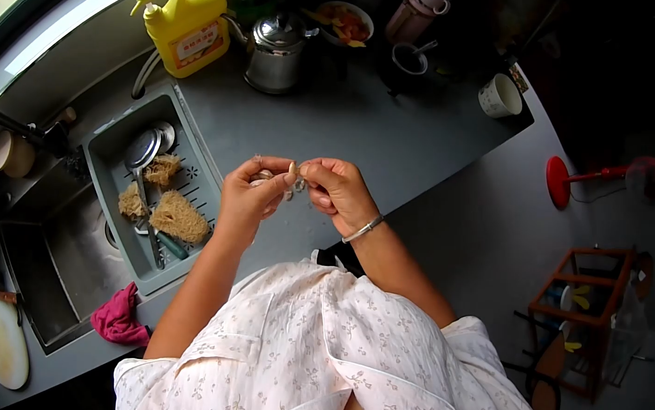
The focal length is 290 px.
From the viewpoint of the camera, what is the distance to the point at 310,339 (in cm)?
22.0

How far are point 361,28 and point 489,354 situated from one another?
67.2 centimetres

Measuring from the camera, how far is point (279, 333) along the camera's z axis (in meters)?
0.221

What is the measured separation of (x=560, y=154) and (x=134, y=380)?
2965mm

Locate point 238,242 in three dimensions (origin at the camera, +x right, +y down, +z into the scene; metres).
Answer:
(-0.109, 0.045, 0.337)

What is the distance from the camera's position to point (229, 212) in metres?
0.334

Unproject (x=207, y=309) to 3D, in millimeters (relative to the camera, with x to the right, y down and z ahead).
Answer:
(-146, 127, 312)

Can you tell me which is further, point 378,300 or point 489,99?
point 489,99

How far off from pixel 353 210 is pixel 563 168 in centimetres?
263.2

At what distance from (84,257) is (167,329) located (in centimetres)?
67.7

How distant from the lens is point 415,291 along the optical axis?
1.135ft

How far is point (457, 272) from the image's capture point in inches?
66.37

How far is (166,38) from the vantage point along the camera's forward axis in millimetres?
376

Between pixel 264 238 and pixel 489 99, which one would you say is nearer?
pixel 264 238

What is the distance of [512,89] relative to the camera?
0.640 meters

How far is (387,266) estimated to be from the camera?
1.168 ft

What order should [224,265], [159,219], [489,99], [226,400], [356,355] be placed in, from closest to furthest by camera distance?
[226,400]
[356,355]
[224,265]
[159,219]
[489,99]

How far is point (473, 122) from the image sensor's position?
723mm

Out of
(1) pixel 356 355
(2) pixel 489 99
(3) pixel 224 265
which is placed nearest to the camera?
(1) pixel 356 355

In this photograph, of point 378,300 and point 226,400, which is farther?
point 378,300

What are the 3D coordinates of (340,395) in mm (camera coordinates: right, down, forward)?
(11, 125, 158)

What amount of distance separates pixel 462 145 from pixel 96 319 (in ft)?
3.179

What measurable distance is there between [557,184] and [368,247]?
2424mm
